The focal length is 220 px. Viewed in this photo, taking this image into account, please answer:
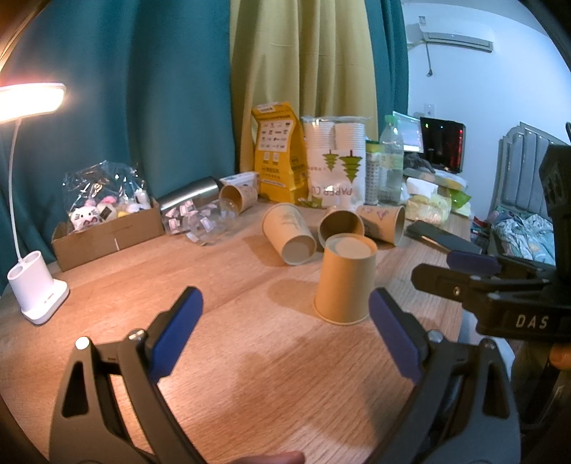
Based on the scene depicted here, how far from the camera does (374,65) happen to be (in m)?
0.810

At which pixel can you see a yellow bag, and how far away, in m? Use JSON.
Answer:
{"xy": [278, 157], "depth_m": 0.516}

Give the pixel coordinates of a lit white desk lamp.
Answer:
(36, 289)

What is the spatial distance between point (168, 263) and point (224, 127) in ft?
1.252

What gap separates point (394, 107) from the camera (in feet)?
3.992

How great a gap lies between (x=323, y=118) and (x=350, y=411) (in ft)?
1.700

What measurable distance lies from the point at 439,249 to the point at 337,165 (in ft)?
0.918

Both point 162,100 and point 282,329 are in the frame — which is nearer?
point 282,329

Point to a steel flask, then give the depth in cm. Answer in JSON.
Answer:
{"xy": [188, 196], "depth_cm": 45.2}

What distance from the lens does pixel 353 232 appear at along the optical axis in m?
0.352

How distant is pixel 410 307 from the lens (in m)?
0.220

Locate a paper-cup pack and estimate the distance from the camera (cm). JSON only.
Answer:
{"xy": [335, 160], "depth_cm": 46.2}

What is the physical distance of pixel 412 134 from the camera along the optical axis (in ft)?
4.531

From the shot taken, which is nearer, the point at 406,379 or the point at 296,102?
the point at 406,379

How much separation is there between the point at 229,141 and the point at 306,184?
0.236m

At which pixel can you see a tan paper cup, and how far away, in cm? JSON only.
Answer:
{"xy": [345, 278], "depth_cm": 19.3}

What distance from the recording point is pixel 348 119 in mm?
432

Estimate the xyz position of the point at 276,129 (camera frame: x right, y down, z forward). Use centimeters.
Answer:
(-1.9, -26.2, 51.8)

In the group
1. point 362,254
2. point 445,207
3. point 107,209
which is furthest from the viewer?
point 445,207

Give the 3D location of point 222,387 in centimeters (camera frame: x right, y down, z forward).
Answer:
(-5.1, 13.0, 14.4)

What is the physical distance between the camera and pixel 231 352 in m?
0.180

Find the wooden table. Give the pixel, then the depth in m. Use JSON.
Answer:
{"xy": [249, 357], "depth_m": 0.176}

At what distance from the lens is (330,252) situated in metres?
0.198
